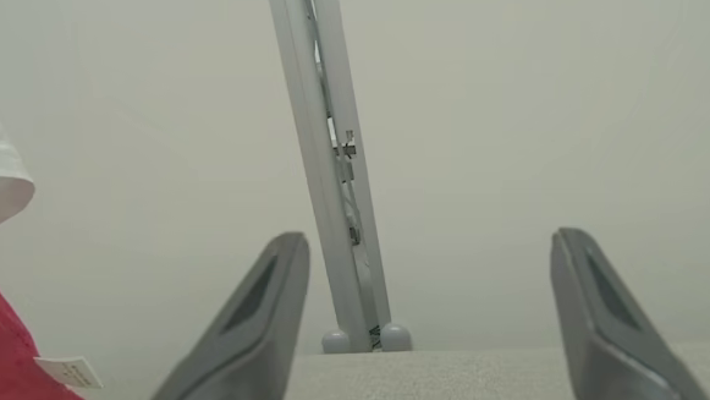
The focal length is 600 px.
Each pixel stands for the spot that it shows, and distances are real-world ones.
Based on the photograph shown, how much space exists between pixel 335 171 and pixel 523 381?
400 mm

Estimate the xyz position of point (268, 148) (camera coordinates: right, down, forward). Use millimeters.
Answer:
(-105, -63, 756)

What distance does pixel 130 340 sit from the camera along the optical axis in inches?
35.68

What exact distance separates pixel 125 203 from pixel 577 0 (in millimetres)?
617

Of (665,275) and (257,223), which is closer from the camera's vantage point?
(665,275)

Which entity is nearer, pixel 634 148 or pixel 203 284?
pixel 634 148

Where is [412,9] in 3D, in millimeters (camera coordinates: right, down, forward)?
(64, -212, 667)

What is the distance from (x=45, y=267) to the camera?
904mm

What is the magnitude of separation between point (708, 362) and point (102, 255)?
2.487 feet

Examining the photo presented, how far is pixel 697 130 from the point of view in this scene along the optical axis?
2.012 feet

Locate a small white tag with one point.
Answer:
[70,372]

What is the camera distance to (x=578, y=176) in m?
0.667

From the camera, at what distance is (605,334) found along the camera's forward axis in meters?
0.077

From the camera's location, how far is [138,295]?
2.878ft

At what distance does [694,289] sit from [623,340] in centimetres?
69.6

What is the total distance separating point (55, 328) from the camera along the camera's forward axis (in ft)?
3.071

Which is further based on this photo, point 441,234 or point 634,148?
point 441,234

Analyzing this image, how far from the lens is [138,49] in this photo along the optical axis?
761 millimetres

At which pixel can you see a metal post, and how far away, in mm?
(302, 48), 711 mm
